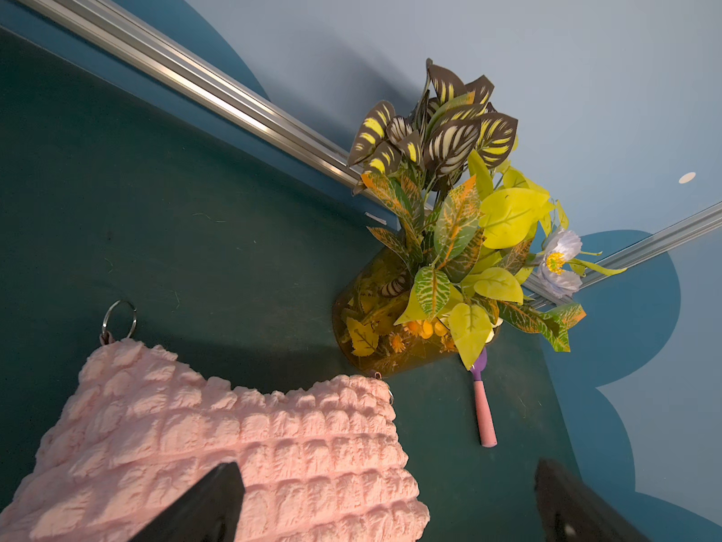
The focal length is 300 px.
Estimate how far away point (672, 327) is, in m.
0.655
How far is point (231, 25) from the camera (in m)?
0.329
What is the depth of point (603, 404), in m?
0.716
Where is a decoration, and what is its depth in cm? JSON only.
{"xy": [423, 306], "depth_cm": 21.7}
